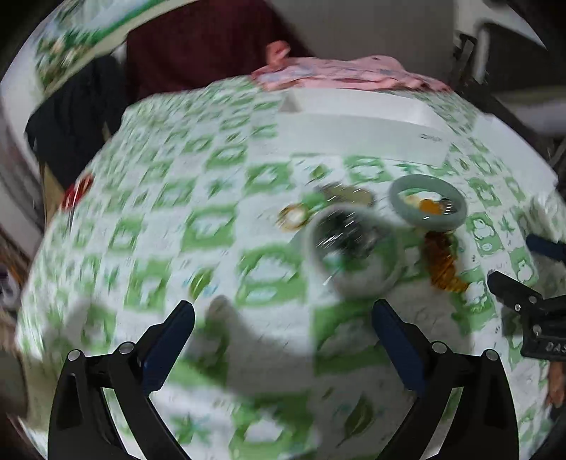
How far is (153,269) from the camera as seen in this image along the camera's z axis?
14.5 cm

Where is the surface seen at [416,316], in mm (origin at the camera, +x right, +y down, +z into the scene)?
(80, 46, 108)

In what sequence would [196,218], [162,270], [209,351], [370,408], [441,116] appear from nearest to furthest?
[370,408] < [209,351] < [162,270] < [196,218] < [441,116]

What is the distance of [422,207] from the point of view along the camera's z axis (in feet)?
0.469

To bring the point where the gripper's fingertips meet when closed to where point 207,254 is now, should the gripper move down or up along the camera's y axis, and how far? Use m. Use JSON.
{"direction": "up", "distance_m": 0.025}

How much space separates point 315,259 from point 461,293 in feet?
0.358

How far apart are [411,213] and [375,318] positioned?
0.281ft

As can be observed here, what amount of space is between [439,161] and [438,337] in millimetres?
185

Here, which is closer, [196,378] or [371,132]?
[196,378]

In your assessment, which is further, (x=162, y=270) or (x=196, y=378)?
(x=162, y=270)

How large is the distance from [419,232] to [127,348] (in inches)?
7.43

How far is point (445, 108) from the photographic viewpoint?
29.7cm

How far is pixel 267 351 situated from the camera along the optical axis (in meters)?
0.108

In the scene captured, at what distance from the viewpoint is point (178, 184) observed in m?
0.201

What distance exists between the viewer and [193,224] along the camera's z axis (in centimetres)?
16.6

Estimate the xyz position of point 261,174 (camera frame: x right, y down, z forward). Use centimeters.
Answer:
(-2.1, -6.2, 19.5)

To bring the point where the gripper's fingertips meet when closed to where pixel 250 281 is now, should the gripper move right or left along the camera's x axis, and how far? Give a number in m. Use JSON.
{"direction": "left", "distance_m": 0.021}

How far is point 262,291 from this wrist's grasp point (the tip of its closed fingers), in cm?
1.4

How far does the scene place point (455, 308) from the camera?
0.105 m

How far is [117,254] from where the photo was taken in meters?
0.157

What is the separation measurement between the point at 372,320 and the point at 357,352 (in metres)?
0.020

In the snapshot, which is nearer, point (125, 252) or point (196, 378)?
point (196, 378)

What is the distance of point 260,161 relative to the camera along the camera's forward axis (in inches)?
8.12

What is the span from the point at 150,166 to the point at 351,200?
25.0 centimetres

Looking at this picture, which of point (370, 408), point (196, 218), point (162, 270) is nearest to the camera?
point (370, 408)

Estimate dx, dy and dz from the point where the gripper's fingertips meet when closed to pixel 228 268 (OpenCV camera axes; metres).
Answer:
(-0.037, -0.017, 0.010)

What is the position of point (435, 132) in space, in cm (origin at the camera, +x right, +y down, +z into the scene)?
(14.9, -10.7, 15.7)
